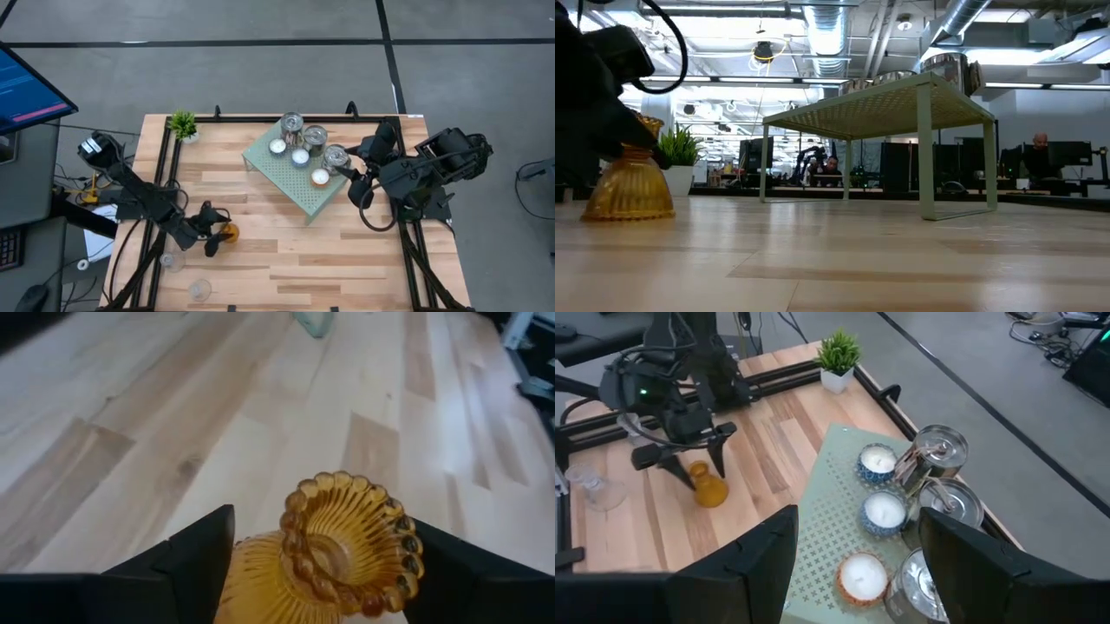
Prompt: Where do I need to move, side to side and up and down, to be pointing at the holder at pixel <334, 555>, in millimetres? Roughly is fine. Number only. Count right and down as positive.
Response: +7, +0

